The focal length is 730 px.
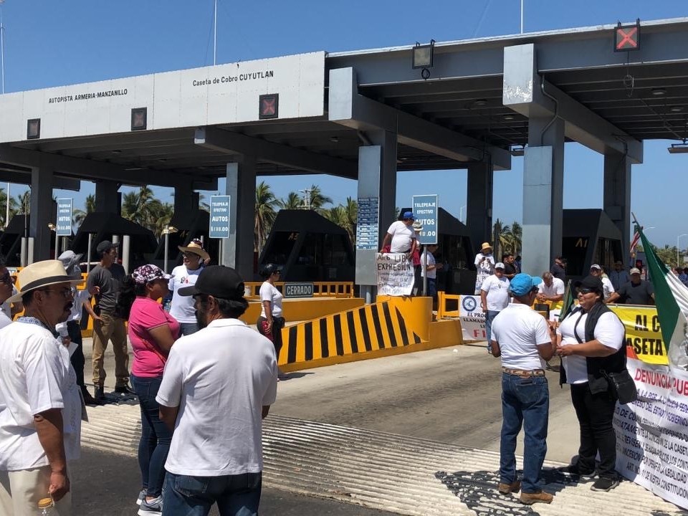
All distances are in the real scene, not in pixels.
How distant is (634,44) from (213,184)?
28722 millimetres

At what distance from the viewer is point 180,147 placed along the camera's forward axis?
30812 millimetres

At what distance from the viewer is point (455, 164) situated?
3375cm

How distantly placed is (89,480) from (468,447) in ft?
11.8

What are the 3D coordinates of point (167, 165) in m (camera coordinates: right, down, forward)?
(-9.01, -4.73, 37.00)

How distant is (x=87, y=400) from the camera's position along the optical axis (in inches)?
360

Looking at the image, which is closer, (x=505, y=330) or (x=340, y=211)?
(x=505, y=330)

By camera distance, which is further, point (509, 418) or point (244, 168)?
point (244, 168)

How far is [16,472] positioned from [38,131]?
86.6ft

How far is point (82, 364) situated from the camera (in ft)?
26.9

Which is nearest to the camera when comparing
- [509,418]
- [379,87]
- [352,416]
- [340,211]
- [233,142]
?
[509,418]

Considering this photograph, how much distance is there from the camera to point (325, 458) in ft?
22.5

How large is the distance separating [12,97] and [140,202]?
45.8 metres

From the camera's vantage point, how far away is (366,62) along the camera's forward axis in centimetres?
2030

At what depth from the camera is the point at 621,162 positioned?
27172mm

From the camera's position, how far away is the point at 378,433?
778 cm

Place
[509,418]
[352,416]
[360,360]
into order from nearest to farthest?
[509,418]
[352,416]
[360,360]

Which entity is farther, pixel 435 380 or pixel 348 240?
pixel 348 240

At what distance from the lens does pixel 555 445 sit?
741 cm

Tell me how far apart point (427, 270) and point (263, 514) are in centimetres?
1145

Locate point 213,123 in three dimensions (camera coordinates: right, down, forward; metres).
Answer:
(-4.15, -4.29, 23.17)

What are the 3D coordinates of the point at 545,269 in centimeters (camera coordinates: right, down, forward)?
(532, 31, 1916)

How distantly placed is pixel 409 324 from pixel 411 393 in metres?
4.95
